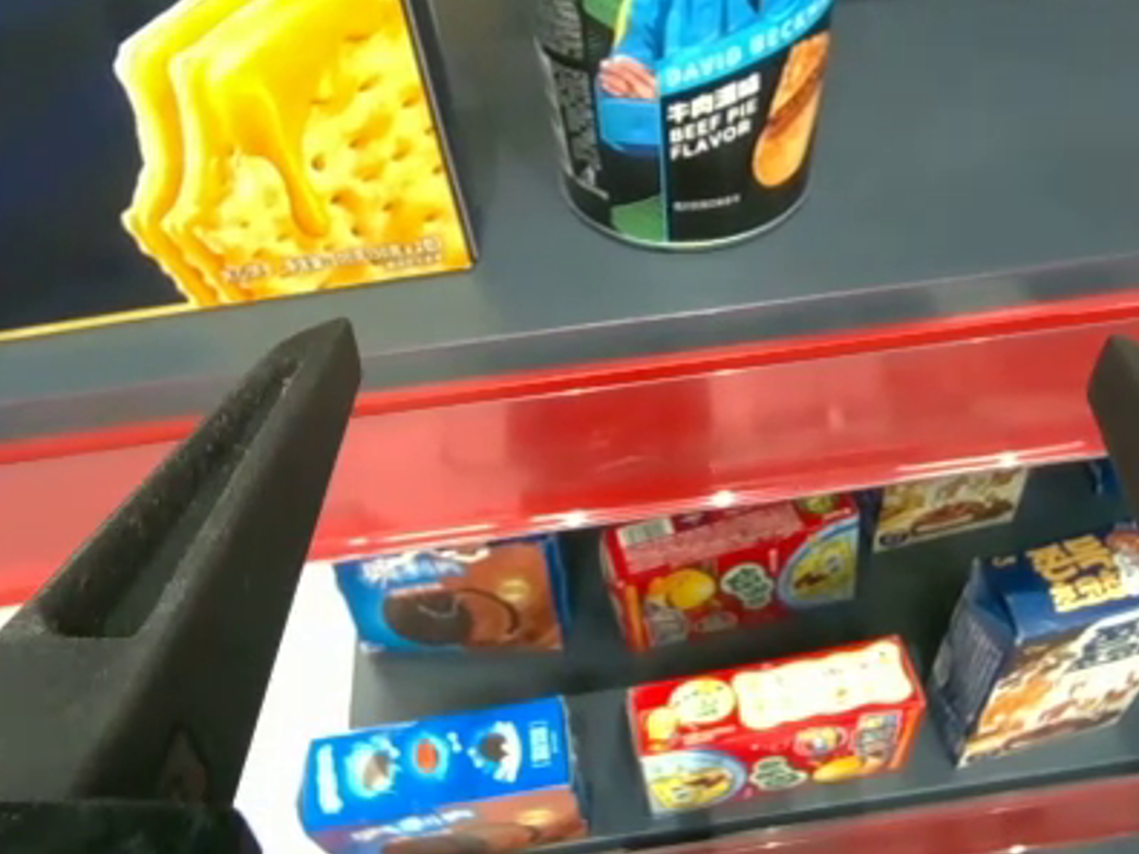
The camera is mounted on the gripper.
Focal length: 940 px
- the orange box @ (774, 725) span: 0.144 meters
